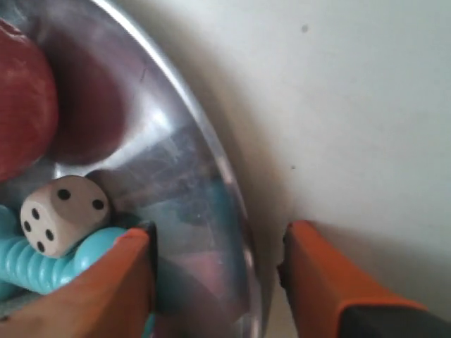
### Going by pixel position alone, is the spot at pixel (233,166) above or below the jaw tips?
above

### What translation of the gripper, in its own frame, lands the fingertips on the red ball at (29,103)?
0.075 meters to the left; 0.043 meters up; 0.035 meters forward

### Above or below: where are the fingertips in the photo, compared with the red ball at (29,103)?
below

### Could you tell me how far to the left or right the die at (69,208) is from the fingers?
0.063 meters to the left

